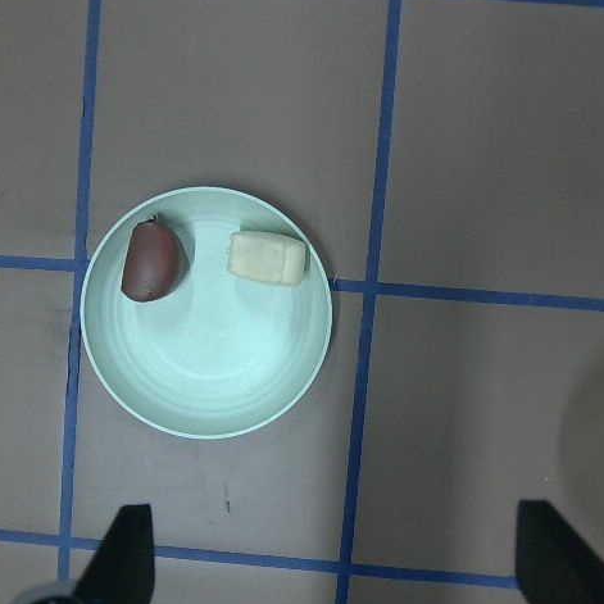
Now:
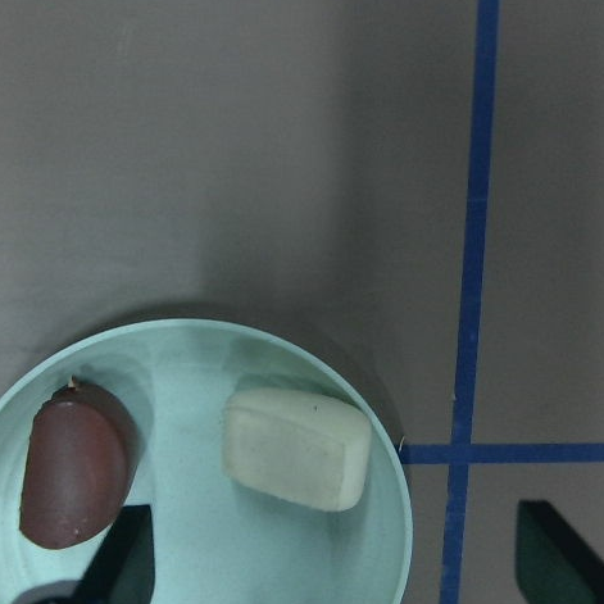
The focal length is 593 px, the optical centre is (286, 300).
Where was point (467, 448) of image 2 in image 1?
[375, 284]
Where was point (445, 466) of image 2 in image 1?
[361, 294]
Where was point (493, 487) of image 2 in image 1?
[390, 310]
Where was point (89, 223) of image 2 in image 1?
[167, 140]
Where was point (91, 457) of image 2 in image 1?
[159, 251]
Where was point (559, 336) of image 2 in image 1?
[433, 219]
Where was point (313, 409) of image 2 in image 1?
[276, 236]
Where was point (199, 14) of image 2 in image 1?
[232, 31]
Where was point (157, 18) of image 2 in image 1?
[210, 33]
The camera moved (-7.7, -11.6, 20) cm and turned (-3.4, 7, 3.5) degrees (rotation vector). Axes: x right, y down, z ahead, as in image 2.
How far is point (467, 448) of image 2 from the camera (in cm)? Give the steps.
In image 1: (375, 284)
Lens distortion: small
Without the rotation = (375, 284) rotated by (3.4, -7, -3.5) degrees = (300, 246)
Parallax in y = 246 − 448 = -202 px
Pixels from centre = 246 − 300 = -54 px
Depth = (focal length × move down − pixels from centre × move ahead) ÷ parallax = (593 × (-11.6) − (-54) × 20) ÷ (-202) = (-6878.8 − (-1080)) ÷ (-202) = -5798.8 ÷ (-202) = 28.7 cm
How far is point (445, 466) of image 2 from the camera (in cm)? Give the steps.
In image 1: (361, 294)
Lens distortion: small
Without the rotation = (361, 294) rotated by (3.4, -7, -3.5) degrees = (287, 257)
Parallax in y = 257 − 466 = -209 px
Pixels from centre = 257 − 300 = -43 px
Depth = (focal length × move down − pixels from centre × move ahead) ÷ parallax = (593 × (-11.6) − (-43) × 20) ÷ (-209) = (-6878.8 − (-860)) ÷ (-209) = -6018.8 ÷ (-209) = 28.8 cm
